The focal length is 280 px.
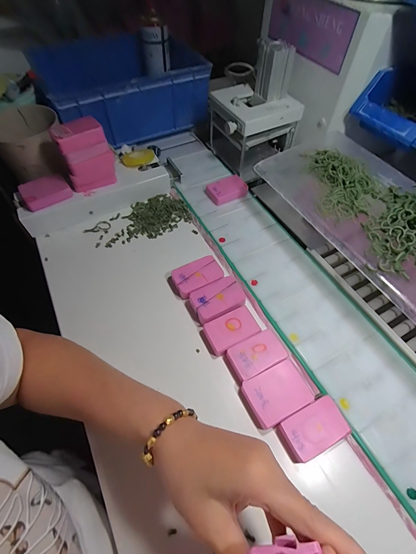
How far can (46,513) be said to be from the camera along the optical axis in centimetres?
20.3

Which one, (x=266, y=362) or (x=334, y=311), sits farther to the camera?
(x=334, y=311)

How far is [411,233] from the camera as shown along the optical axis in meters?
0.325

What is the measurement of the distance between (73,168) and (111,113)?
20.2 centimetres

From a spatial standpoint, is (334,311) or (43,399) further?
(334,311)

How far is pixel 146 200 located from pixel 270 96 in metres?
0.300

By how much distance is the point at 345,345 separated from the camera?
0.370 metres

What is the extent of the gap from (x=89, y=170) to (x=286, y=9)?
46.2cm

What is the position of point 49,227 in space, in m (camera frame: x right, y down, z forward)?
(-0.268, -0.083, 0.475)

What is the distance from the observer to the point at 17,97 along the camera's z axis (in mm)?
509

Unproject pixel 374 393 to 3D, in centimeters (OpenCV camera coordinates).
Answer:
(20.0, 14.0, 33.9)

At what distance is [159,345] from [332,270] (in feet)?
0.954

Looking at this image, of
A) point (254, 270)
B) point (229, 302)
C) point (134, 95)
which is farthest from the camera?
point (134, 95)

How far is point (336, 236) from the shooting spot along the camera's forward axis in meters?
0.363

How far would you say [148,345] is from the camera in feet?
1.315

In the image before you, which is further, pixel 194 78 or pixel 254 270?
pixel 194 78

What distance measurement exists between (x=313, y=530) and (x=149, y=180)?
1.637ft

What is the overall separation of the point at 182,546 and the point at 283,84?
26.52 inches

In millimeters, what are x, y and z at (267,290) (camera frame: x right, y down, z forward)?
(88, 20, 416)

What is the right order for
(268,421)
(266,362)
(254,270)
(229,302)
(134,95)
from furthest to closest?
(134,95)
(254,270)
(229,302)
(266,362)
(268,421)

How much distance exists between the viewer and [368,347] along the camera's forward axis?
1.210 feet

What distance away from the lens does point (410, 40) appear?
424 mm

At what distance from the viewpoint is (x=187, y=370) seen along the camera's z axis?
36.8cm
